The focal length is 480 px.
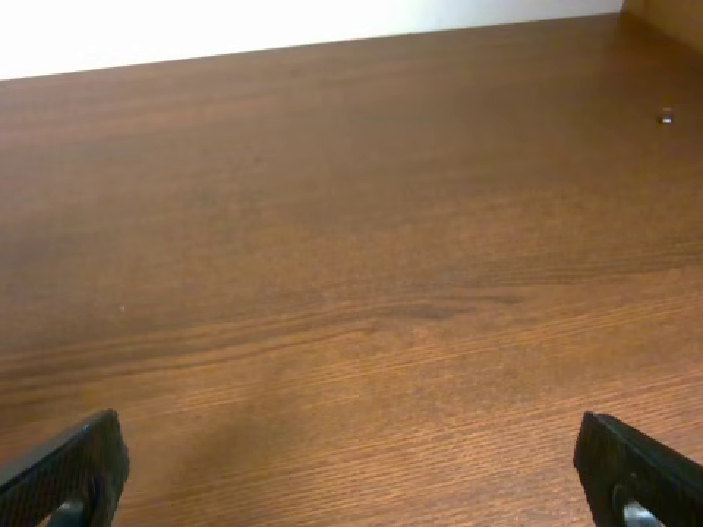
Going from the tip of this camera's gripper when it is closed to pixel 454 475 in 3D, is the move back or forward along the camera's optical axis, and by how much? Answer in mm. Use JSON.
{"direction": "forward", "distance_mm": 139}

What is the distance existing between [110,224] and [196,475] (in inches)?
8.31

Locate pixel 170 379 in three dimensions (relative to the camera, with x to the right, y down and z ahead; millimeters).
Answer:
(-103, 66, 270)

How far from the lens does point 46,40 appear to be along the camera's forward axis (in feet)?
1.68

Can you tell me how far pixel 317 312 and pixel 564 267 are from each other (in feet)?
0.56

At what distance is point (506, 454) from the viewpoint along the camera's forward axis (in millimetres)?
240

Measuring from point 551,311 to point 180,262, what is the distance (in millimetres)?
249

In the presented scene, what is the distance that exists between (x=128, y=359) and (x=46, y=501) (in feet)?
0.74

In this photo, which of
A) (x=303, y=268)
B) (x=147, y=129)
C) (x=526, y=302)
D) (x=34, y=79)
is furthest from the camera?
(x=34, y=79)

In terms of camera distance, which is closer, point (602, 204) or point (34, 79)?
point (602, 204)

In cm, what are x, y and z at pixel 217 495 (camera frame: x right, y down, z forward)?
(-6.4, 11.2, 22.8)

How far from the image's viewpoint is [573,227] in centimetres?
35.2

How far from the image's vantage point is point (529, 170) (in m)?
0.40

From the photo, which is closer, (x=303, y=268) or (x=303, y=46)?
(x=303, y=268)

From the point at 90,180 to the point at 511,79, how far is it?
1.403 ft

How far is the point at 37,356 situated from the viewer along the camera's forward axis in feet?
0.92

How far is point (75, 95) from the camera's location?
49.5 centimetres

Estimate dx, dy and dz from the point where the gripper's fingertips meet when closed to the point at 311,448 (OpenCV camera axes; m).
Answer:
(-0.021, 0.060, 0.148)

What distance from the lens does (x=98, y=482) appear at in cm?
8.5

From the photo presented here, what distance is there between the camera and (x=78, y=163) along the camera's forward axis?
0.41 m

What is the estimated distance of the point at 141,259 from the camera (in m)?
0.33

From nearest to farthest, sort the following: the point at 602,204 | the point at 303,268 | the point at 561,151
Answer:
the point at 303,268 → the point at 602,204 → the point at 561,151

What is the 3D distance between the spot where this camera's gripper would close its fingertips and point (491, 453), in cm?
17.3

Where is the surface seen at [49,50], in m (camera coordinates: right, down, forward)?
(-0.333, -0.235, 0.519)

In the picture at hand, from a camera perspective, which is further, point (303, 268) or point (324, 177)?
point (324, 177)

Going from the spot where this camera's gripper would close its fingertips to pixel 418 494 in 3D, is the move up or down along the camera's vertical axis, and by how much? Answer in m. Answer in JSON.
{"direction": "down", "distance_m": 0.076}

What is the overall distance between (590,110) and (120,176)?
17.44 inches
